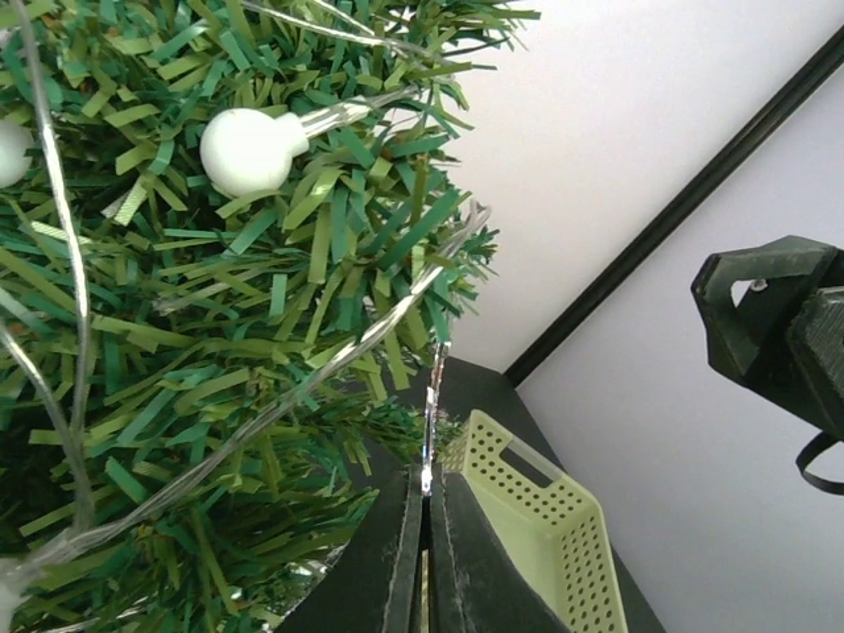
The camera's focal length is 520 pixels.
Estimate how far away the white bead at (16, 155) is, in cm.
9.0
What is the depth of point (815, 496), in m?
0.659
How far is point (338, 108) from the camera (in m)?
0.098
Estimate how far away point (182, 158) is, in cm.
9.4
